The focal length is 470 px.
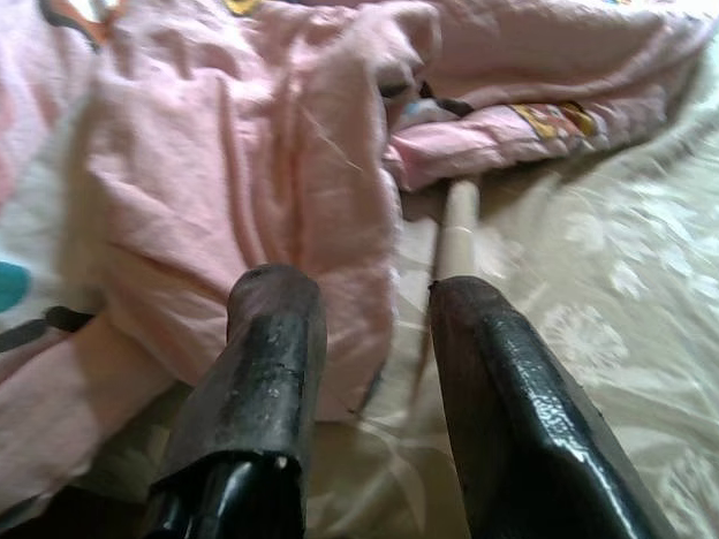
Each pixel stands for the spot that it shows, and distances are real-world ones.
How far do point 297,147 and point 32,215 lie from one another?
0.141m

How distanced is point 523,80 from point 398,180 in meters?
0.141

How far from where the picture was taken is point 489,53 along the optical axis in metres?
0.338

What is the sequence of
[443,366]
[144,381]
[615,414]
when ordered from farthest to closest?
1. [615,414]
2. [144,381]
3. [443,366]

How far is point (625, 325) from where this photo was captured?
1.027 feet

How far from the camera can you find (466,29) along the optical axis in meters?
0.328

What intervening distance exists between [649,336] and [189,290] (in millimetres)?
295

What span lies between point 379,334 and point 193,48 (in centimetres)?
18.9

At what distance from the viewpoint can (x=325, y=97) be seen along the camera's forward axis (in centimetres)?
21.3

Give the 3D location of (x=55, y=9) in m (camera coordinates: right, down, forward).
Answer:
(-0.229, -0.196, 0.342)

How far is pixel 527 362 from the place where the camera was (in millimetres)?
62

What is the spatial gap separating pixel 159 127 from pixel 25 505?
0.186 m

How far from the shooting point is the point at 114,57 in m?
0.237

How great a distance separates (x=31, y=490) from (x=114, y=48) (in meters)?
0.220

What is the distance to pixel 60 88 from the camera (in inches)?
11.97

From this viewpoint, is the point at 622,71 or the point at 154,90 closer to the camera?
the point at 154,90

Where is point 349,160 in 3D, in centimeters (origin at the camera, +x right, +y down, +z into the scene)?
(-0.5, -4.9, 20.7)

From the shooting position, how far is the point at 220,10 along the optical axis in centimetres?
27.9

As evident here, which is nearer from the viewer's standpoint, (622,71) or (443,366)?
(443,366)

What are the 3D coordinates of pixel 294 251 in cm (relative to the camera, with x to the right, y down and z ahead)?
(-3.1, -0.9, 21.8)

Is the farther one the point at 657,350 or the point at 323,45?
the point at 657,350

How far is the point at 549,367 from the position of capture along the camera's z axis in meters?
0.062

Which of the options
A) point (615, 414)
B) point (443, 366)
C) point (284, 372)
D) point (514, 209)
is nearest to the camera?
point (284, 372)
